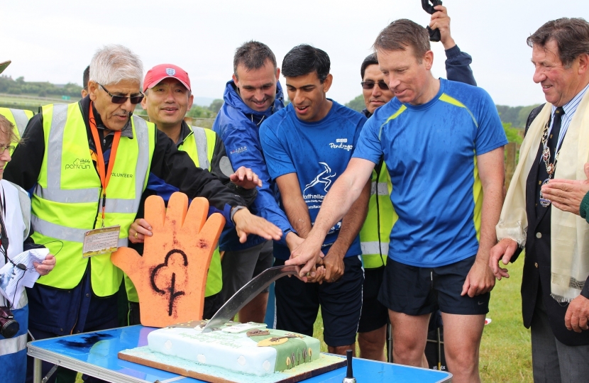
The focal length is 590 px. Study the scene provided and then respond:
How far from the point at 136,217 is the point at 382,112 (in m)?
1.62

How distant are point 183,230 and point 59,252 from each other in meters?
0.68

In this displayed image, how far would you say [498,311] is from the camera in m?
7.54

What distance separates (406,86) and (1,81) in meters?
6.12

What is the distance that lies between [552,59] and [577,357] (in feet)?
4.81

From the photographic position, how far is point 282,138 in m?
3.85

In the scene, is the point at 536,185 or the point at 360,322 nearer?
the point at 536,185

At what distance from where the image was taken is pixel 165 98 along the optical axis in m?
4.14

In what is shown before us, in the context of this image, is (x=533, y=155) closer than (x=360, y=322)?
Yes

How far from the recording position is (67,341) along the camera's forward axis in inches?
118

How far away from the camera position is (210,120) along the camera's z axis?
24.5 ft

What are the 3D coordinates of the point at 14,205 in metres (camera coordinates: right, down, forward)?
(-1.46, 0.07, 3.10)

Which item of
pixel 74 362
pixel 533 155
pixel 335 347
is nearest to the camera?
pixel 74 362

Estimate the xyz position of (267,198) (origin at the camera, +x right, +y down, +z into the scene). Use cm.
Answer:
(-18, 4, 384)

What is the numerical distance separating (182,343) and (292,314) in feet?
4.82

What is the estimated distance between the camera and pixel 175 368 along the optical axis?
2535 millimetres

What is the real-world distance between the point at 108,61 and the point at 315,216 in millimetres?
1572

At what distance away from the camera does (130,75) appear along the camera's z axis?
341 cm

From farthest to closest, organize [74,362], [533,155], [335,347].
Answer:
[335,347] > [533,155] > [74,362]

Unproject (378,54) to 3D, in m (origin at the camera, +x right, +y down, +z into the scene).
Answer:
(0.48, -0.79, 3.41)

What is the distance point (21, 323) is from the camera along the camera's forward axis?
3.06 metres

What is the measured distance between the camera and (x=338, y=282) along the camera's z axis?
387 centimetres

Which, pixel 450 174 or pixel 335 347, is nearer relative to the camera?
pixel 450 174
